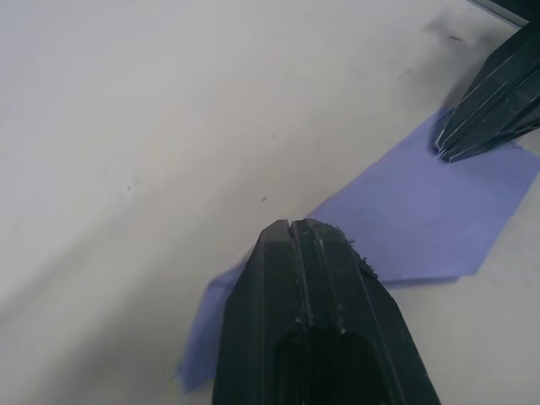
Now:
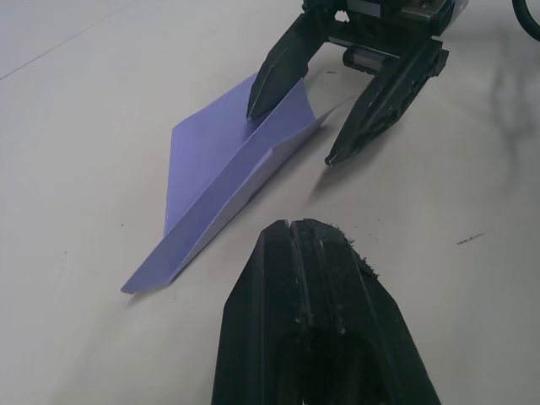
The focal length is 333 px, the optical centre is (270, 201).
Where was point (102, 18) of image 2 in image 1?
out of view
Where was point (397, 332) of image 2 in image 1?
on the gripper
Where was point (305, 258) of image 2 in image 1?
on the gripper
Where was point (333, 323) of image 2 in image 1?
on the gripper
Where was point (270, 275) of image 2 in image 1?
on the gripper
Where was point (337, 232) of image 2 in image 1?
on the gripper
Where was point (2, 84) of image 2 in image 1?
out of view
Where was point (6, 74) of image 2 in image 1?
out of view
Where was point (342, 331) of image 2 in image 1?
on the gripper
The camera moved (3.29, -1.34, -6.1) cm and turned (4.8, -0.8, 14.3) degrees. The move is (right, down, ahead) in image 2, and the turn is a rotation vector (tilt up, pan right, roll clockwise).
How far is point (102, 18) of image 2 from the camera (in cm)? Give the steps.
Match in image 1: out of view, so can't triangulate
Depth ≈ 32.0 cm
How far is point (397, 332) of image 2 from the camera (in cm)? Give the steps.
Match in image 1: it moves with the camera, so can't triangulate
Depth ≈ 5.9 cm
